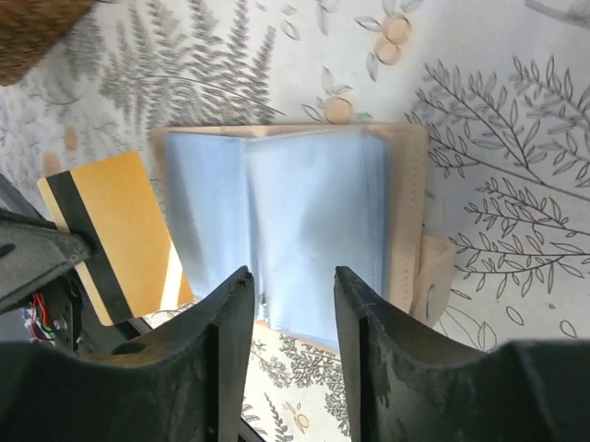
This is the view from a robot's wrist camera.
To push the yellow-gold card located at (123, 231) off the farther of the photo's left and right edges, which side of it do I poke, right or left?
Left.
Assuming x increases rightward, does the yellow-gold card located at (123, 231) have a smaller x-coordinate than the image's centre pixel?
Yes.
